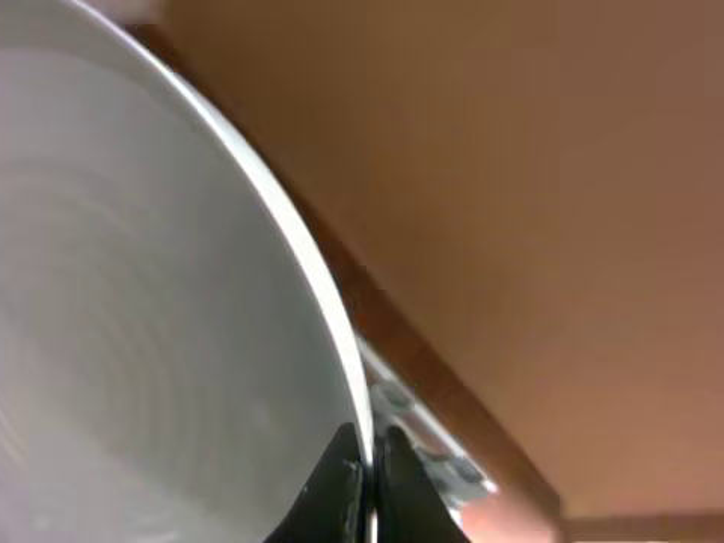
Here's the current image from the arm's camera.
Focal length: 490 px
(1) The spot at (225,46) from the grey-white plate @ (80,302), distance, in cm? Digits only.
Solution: 47.9
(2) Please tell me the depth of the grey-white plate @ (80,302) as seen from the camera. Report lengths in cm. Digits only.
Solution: 11.1
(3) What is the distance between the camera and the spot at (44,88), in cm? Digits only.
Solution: 9.6
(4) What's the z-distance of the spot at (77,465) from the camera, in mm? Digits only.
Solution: 121
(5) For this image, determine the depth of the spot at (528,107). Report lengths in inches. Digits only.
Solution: 14.2
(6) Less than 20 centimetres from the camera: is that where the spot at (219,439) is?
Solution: yes
